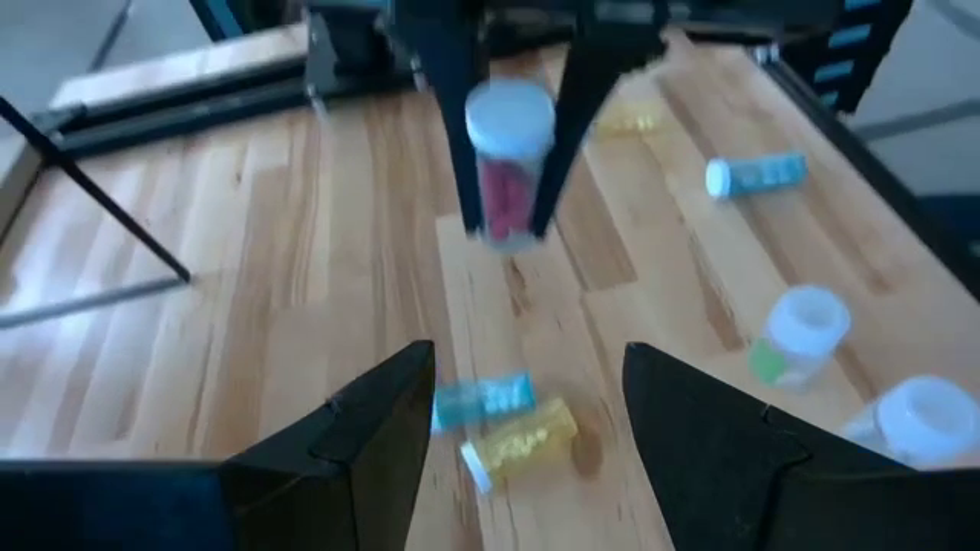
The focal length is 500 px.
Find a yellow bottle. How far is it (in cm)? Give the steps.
Location: (539, 433)
Endpoints: (470, 471), (573, 418)
Apparent size = √((573 − 470)² + (471 − 418)²) = 116 px
True size ≈ 6.3 cm
Depth = focal length × true size / apparent size = 500 × 6.3 / 116 = 27.2 cm
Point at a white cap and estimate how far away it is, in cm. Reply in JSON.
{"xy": [927, 407], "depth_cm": 20.6}
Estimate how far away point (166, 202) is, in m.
0.458
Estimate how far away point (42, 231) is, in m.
0.462
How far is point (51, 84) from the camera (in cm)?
237.2
